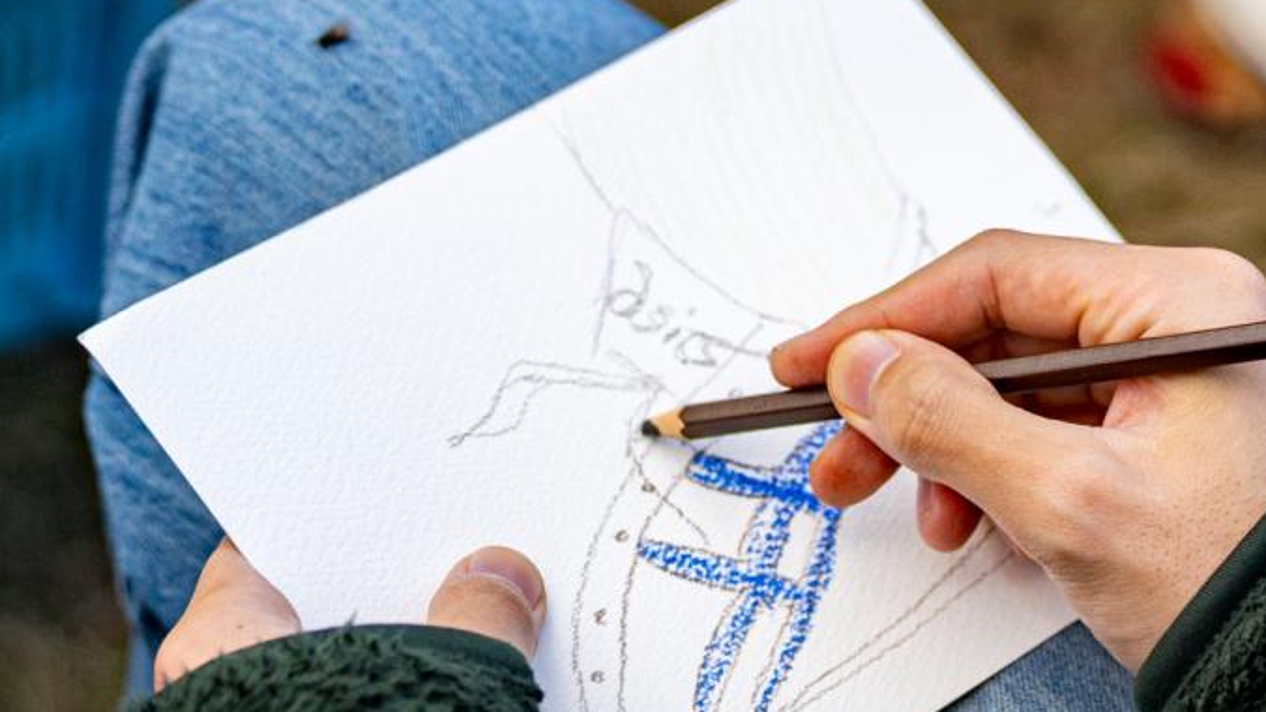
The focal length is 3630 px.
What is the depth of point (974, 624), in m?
0.753
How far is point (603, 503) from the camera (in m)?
0.761
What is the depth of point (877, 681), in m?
0.748
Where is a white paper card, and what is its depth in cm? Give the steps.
Position in the image: (607, 328)
Edges: (317, 621), (1010, 118)
Apparent span = √((1010 − 317)² + (621 − 118)²) = 856 px
Real span ≈ 18.0 cm
Depth = focal length × real span / apparent span = 3630 × 18.0 / 856 = 76.3 cm
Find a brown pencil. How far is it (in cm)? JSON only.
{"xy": [1087, 362], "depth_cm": 72.2}
